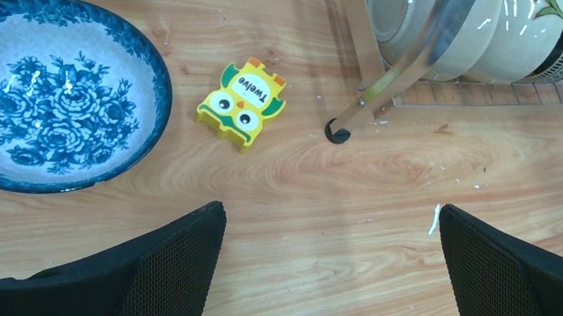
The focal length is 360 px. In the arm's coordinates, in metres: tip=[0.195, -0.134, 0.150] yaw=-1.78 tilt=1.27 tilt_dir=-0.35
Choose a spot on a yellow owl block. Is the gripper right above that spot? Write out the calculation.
Yellow owl block: at (242, 101)
Going straight down, the gripper lands at: (253, 251)
Offset right in the picture ≈ -0.024 m
Offset up in the picture ≈ 0.110 m
Picture right, in the arm's axes = (cos(yaw), sin(yaw)) = (cos(-1.78), sin(-1.78)) = (-0.208, -0.978)
Picture up, in the arm's axes = (-sin(yaw), cos(yaw)) = (0.978, -0.208)
Move = offset right * picture right + offset up * picture up = -0.024 * (-0.208, -0.978) + 0.110 * (0.978, -0.208) = (0.113, 0.001) m
Target = tip + move = (0.195, -0.134) + (0.113, 0.001) = (0.308, -0.133) m
Distance to move = sqrt(0.113^2 + 0.001^2) = 0.113 m
Lined up (within 0.02 m)? 0.113 >= 0.02, so no
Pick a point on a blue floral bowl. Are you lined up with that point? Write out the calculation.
Blue floral bowl: at (54, 100)
Going straight down, the gripper lands at: (253, 251)
Offset right in the picture ≈ -0.144 m
Offset up in the picture ≈ 0.085 m
Picture right, in the arm's axes = (cos(yaw), sin(yaw)) = (cos(-1.78), sin(-1.78)) = (-0.208, -0.978)
Picture up, in the arm's axes = (-sin(yaw), cos(yaw)) = (0.978, -0.208)
Move = offset right * picture right + offset up * picture up = -0.144 * (-0.208, -0.978) + 0.085 * (0.978, -0.208) = (0.113, 0.123) m
Target = tip + move = (0.195, -0.134) + (0.113, 0.123) = (0.308, -0.011) m
Distance to move = sqrt(0.113^2 + 0.123^2) = 0.167 m
Lined up (within 0.02 m)? 0.167 >= 0.02, so no
